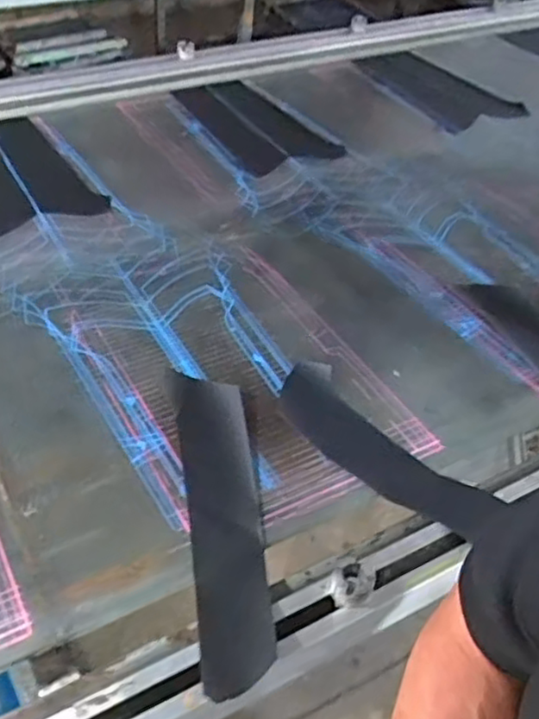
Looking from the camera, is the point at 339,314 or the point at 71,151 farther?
the point at 71,151

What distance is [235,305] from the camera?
939 mm

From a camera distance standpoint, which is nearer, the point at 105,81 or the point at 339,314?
the point at 339,314

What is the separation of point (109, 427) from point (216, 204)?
1.572ft

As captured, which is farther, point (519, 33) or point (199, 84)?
point (519, 33)

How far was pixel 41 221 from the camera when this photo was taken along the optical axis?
41.19 inches

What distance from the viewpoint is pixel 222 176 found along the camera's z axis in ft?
3.870

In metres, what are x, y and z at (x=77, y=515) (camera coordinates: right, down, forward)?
(-0.199, 0.162, 0.681)

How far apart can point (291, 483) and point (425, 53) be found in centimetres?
123.3

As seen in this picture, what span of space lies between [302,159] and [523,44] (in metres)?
0.700

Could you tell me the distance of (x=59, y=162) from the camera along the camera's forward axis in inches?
47.48

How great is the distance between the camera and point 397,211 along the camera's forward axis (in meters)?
1.112

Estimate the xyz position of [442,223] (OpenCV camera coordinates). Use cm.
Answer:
(27.2, -21.4, 109.8)

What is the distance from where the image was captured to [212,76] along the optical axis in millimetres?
1458

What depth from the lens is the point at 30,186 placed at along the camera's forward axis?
115.4 cm

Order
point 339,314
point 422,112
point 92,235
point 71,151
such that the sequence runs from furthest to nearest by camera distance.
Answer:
point 422,112
point 71,151
point 92,235
point 339,314

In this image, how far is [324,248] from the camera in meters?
1.048

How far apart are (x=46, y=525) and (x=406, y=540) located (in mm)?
363

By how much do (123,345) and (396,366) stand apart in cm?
35.0

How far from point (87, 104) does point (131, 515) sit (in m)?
1.012

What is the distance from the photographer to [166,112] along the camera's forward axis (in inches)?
52.14

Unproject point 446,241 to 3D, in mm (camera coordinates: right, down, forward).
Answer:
(269, -179, 1063)

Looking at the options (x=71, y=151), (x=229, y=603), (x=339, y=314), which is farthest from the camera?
(x=71, y=151)
